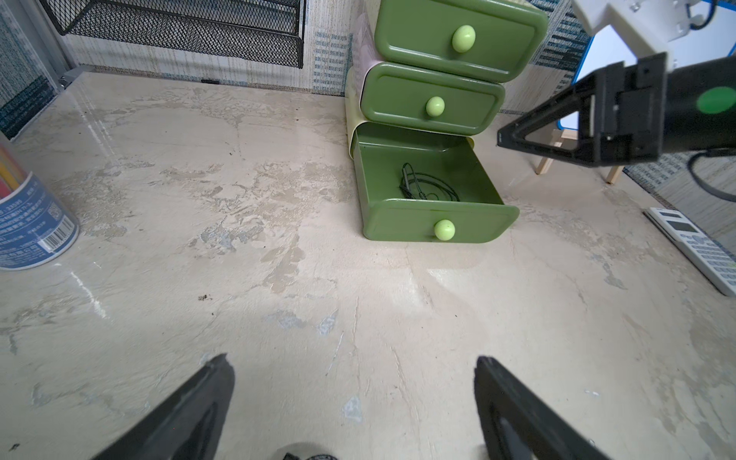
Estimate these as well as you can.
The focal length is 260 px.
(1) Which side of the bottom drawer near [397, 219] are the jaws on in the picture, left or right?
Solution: left
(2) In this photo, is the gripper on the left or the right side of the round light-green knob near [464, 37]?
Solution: left
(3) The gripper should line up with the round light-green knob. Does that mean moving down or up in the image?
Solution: up
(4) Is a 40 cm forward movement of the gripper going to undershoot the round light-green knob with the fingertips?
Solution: No
